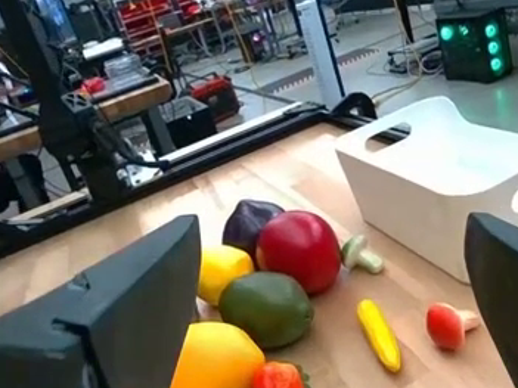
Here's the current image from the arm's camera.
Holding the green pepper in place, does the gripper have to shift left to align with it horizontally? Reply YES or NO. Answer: YES
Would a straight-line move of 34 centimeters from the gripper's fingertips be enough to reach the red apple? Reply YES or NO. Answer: YES
